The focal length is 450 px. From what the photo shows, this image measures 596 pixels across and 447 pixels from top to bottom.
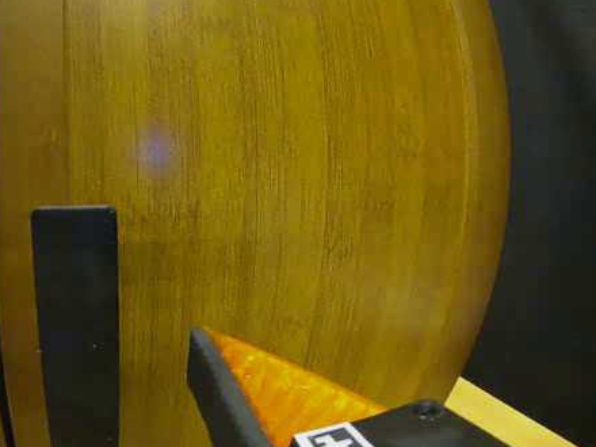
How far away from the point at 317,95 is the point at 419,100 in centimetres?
5.8

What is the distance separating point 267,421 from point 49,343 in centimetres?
8.5

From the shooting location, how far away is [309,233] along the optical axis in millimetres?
191

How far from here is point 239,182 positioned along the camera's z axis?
0.172 m

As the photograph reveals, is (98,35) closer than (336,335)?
Yes

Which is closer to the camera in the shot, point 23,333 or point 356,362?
point 23,333

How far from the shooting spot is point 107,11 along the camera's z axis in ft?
0.442

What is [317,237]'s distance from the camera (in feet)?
0.635

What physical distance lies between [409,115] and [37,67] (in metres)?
0.167

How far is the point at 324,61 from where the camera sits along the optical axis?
17.8cm

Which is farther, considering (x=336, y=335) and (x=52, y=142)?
(x=336, y=335)

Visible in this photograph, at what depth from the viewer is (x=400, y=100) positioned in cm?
19.7

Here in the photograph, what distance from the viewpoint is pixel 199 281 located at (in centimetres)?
17.6

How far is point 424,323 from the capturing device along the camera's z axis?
0.239 meters

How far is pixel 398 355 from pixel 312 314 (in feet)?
0.246

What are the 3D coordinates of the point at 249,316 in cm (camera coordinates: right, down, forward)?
(-1.9, 4.6, 19.0)

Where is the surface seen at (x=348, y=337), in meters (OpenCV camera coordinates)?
(0.031, 0.064, 0.218)

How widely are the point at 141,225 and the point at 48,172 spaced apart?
43mm

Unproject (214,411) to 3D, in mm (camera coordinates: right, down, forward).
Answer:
(-18, 63, 118)

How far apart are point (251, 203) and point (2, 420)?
6.45 inches

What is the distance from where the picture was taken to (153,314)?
0.562 ft
